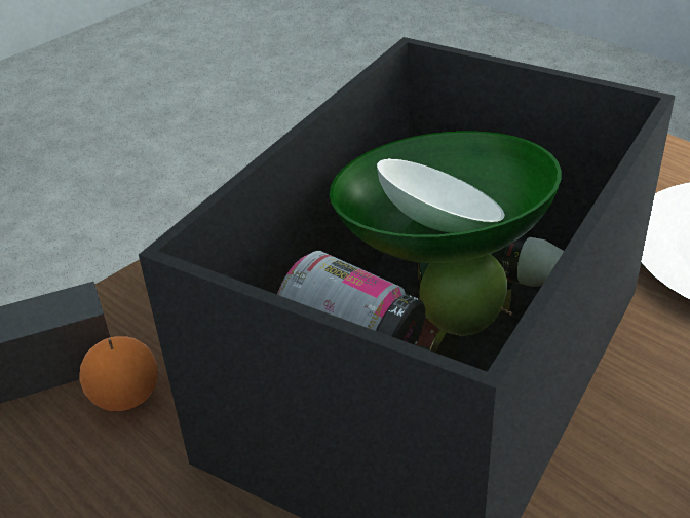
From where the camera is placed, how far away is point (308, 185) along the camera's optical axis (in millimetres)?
759

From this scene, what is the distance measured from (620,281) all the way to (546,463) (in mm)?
177

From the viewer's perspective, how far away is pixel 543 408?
63.4 centimetres

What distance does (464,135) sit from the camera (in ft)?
2.591

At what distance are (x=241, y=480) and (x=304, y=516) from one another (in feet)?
0.193

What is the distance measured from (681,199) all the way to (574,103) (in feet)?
0.880

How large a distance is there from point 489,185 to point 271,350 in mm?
286

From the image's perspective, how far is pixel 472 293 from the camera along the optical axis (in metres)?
0.701

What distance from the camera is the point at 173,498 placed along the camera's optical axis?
0.715 metres

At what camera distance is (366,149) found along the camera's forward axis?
834mm

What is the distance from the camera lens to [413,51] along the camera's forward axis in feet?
2.777

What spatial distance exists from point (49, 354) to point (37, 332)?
27 millimetres

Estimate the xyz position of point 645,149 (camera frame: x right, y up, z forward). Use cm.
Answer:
(23.6, 8.6, 69.1)

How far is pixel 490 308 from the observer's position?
2.329ft

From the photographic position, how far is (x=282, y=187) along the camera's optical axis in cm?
72.3

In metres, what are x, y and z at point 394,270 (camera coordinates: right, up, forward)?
(0.052, -0.012, 0.920)

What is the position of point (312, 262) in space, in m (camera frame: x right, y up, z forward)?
(-0.023, -0.003, 0.648)
